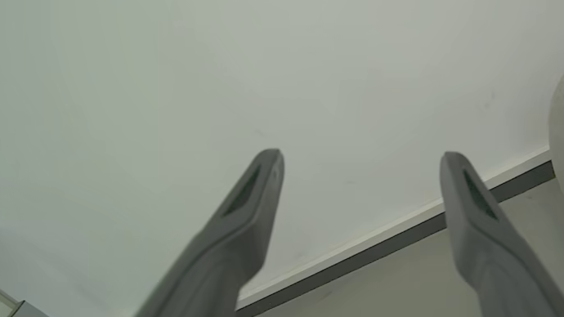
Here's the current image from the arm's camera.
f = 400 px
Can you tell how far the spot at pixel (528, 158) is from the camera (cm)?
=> 67.0cm
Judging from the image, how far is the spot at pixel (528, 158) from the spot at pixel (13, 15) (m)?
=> 0.915m
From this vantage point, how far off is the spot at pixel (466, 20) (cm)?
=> 57.0cm
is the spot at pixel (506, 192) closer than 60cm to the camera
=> no
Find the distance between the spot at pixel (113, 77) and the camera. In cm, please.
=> 74.7cm
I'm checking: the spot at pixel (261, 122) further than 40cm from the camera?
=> yes
